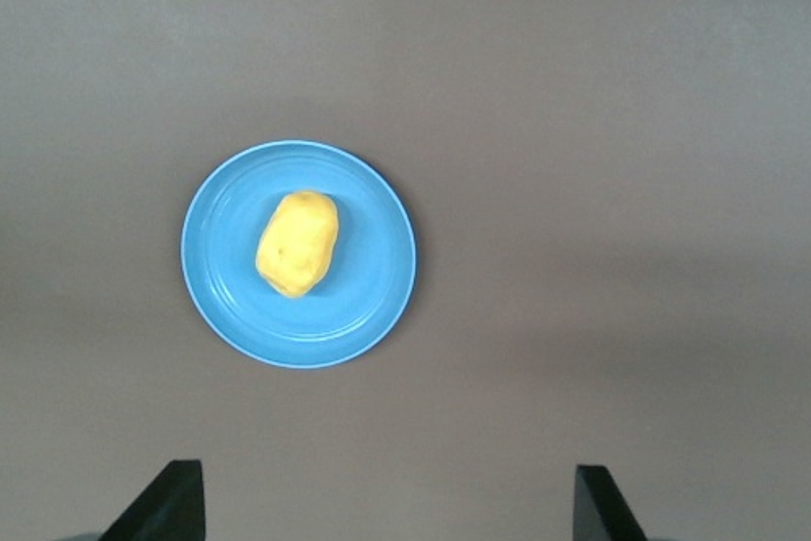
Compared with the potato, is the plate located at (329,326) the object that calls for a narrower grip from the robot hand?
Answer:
no
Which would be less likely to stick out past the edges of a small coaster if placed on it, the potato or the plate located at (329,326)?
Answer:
the potato
